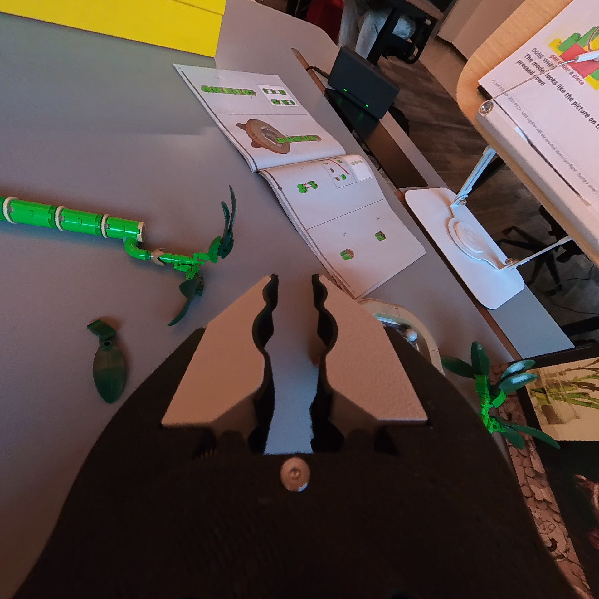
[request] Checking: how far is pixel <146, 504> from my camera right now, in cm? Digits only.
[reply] 4.6
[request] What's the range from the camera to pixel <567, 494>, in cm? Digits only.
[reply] 21.4
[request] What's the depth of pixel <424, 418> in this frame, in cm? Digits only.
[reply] 6.4
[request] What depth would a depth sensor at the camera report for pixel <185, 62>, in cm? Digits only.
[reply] 34.1
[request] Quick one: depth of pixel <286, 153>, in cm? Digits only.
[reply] 32.7
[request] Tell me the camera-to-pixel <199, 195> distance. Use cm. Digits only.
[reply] 25.1
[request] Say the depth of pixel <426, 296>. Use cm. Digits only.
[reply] 31.9
